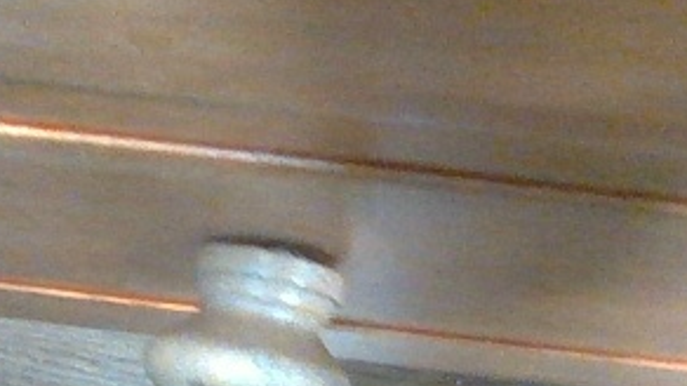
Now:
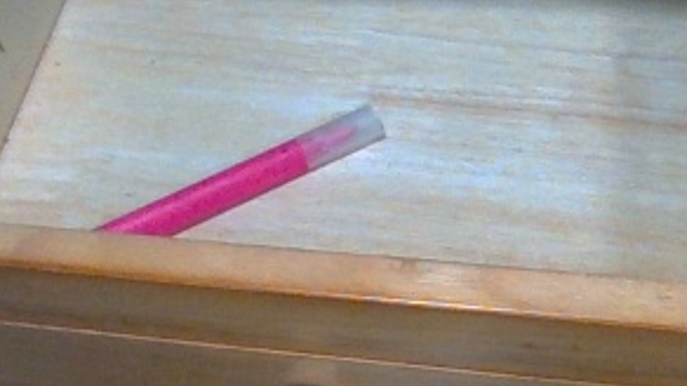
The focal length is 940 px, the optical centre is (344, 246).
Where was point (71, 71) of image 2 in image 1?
out of view
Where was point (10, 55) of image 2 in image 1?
out of view
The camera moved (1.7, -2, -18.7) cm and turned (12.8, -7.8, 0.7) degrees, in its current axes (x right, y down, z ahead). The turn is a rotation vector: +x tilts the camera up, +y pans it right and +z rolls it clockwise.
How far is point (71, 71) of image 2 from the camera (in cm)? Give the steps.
In image 1: out of view, so can't triangulate
Depth ≈ 42.8 cm
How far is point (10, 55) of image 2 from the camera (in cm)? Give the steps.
In image 1: out of view, so can't triangulate
Depth ≈ 40.9 cm
